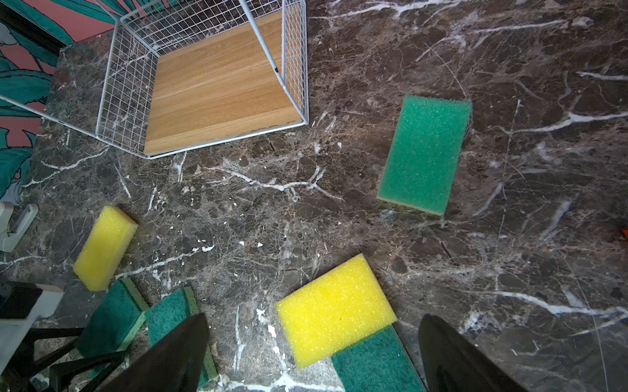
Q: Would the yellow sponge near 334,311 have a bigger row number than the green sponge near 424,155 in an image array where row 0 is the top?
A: Yes
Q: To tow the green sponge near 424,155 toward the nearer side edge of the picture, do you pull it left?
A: No
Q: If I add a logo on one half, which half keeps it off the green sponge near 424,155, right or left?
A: Left
